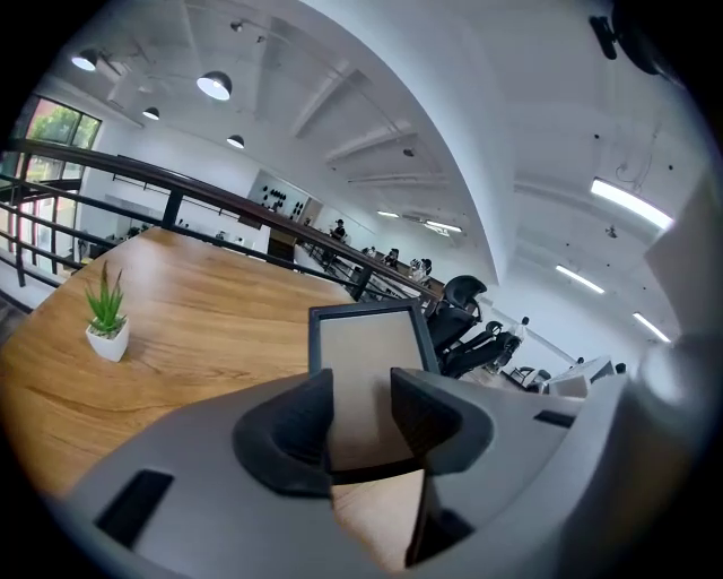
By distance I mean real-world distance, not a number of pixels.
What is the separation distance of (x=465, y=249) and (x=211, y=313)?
558.5 cm

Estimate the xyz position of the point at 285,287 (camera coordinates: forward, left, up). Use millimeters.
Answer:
(616, 290, 2)

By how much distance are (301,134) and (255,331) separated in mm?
5748

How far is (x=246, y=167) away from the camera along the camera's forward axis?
388.4 cm

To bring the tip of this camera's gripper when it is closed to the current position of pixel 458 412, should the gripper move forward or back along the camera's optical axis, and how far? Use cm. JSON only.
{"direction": "back", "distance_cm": 6.2}

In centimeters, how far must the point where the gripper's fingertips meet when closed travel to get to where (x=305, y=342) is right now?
33.2

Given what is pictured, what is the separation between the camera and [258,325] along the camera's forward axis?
35.6 centimetres

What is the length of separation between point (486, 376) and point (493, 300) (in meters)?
2.079

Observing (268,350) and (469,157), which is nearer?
(268,350)

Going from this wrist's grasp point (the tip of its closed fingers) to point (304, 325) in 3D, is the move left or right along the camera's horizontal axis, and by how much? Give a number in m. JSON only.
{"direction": "left", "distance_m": 0.169}

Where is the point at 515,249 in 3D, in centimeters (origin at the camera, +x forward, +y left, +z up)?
(362.0, -415.2, 105.0)

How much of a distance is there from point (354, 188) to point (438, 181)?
3.031 metres

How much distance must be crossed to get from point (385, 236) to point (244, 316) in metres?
5.438

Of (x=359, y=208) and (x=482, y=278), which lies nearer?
(x=482, y=278)

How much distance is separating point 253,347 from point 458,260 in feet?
17.784

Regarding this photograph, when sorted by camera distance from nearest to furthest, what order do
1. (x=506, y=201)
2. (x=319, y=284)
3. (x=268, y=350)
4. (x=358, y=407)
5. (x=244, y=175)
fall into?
(x=358, y=407) → (x=268, y=350) → (x=319, y=284) → (x=506, y=201) → (x=244, y=175)

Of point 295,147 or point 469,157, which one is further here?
point 295,147

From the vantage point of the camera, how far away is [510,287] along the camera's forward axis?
150.76 inches

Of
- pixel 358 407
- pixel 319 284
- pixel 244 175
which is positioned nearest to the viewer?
pixel 358 407

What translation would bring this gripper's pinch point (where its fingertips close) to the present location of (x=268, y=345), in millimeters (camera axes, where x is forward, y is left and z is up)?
(210, 202, -66)

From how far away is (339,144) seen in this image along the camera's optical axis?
146.77 inches

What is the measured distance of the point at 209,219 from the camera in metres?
3.511

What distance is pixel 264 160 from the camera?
3.950 metres

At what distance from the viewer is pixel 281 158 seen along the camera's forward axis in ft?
13.476

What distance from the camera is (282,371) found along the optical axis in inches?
11.13

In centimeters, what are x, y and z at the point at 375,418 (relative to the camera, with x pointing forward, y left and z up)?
(9.2, -0.9, -8.3)

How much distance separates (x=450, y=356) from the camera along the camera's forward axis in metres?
1.610
